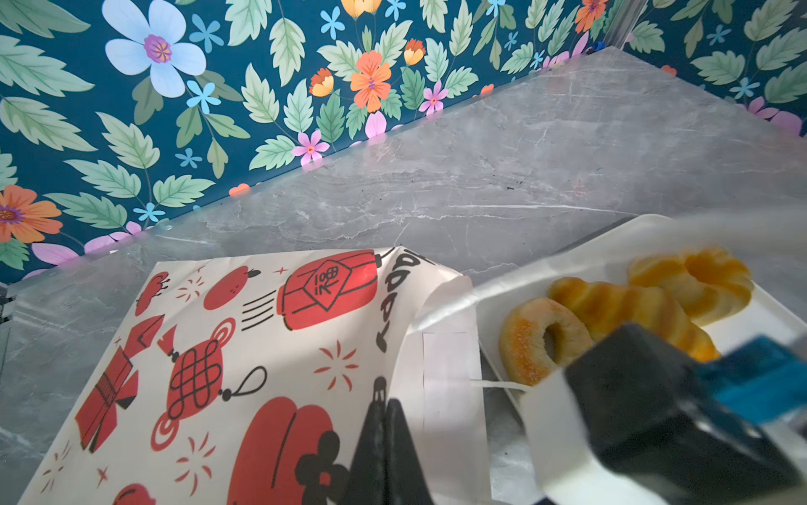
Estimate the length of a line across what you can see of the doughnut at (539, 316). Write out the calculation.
True size ~ 8.4 cm
Opposite edges: (502, 360), (575, 316)
Apparent size = sqrt((575 - 502)**2 + (360 - 316)**2) = 85 px
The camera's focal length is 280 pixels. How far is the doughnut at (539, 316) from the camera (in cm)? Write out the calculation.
Depth = focal length * true size / apparent size = 280 * 8.4 / 85 = 27.7 cm
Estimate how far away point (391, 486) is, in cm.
6.3
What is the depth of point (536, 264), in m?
0.35
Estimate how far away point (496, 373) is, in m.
0.28
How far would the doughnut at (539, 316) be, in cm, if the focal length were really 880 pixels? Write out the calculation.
Depth = focal length * true size / apparent size = 880 * 8.4 / 85 = 87.0 cm
